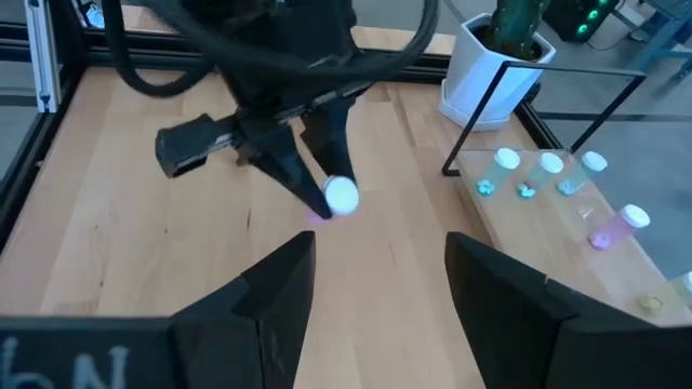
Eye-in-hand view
To move the view from the pink-topped bottle located at (630, 219) over to the white ribbed cap located at (508, 158), should the camera pan right or left? Answer in JSON. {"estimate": "left"}
Which direction, right or left, in the camera's frame, would you tell someone to slide the gripper so it sits level with the white ribbed cap located at (508, 158) side to side? Answer in JSON. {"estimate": "right"}
Would pushing the pink-topped bottle located at (630, 219) toward the gripper mean moving it rightward in the camera's view? Answer in JSON. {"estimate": "no"}
If the robot was trying to centre the white-topped bottle located at (591, 165), did its aim overshoot to the right? Answer in JSON. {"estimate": "no"}
